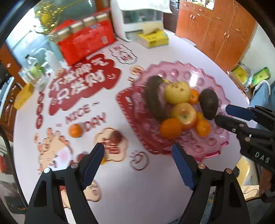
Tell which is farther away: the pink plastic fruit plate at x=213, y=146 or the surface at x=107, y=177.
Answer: surface at x=107, y=177
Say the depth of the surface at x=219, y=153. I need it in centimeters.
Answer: 15.6
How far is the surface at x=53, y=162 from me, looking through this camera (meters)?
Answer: 0.225
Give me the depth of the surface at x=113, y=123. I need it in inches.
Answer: 10.8
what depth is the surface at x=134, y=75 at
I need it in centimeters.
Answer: 34.2
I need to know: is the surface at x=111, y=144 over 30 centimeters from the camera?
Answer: no
